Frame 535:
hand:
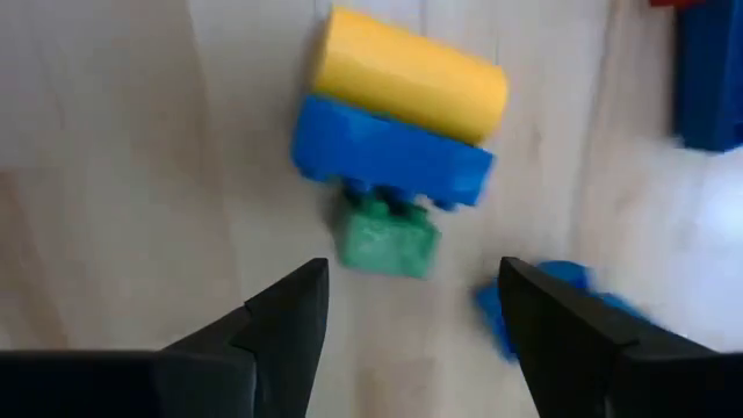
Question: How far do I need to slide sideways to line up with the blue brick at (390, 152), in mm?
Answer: Left: 6 mm

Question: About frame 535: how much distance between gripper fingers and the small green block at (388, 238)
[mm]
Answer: 42 mm

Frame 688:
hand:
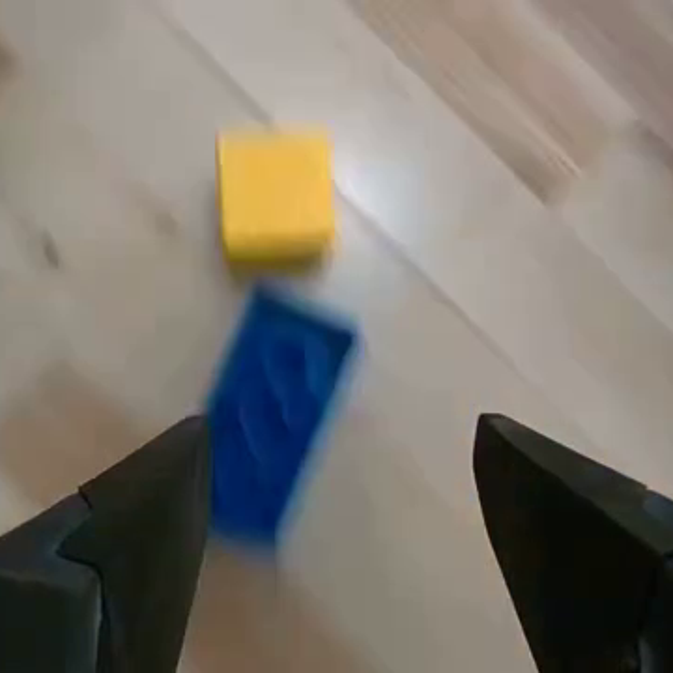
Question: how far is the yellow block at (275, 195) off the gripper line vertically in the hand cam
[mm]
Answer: Up: 36 mm

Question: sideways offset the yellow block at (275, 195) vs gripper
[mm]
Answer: Left: 12 mm

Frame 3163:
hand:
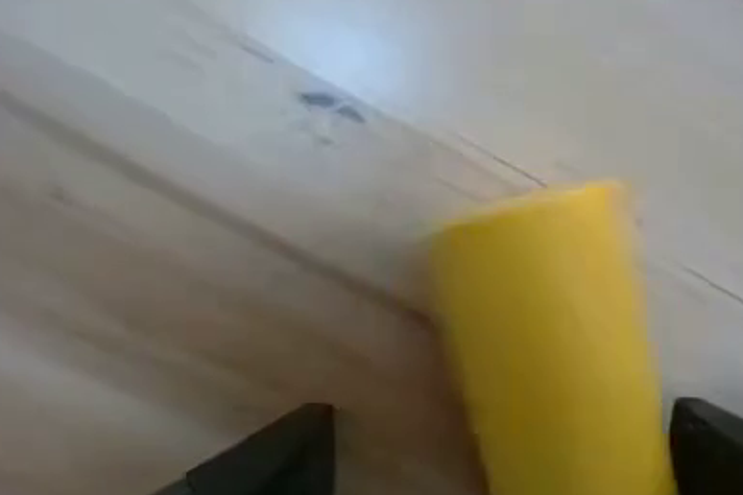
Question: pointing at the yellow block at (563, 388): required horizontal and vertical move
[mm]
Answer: Right: 7 mm, then up: 16 mm

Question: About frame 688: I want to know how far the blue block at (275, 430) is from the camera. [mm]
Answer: 162 mm

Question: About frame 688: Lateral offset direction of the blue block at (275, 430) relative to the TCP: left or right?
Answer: Left

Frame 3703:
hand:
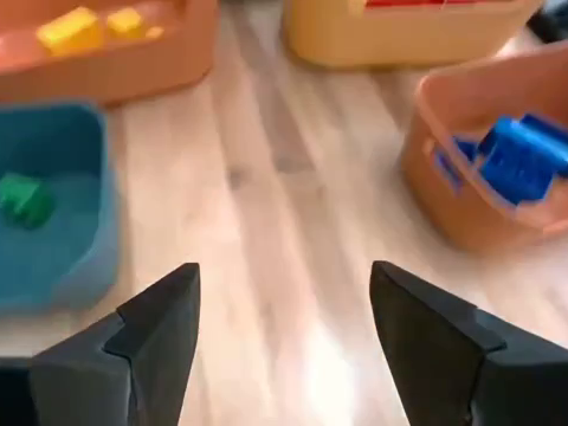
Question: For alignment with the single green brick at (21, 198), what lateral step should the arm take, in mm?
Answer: Left: 183 mm

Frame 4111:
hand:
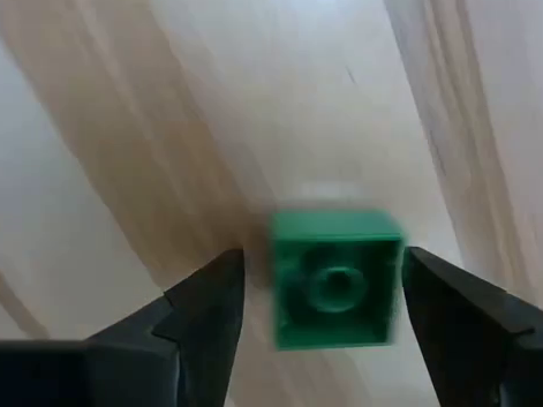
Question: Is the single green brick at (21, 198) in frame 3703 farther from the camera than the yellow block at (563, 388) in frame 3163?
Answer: Yep

